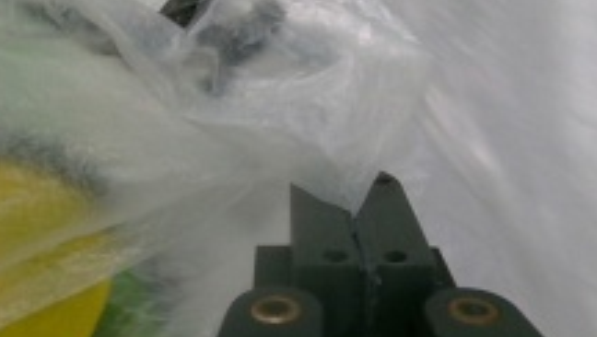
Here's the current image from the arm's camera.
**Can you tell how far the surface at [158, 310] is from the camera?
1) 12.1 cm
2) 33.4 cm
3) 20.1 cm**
1

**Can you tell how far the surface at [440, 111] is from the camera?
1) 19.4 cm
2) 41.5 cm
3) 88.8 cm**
1

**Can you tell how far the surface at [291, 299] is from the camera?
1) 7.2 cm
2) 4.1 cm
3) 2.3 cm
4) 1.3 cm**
1

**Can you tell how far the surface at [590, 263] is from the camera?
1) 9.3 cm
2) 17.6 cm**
2

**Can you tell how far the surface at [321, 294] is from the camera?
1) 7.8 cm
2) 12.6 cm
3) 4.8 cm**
1

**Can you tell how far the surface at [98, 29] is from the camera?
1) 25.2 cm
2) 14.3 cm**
2

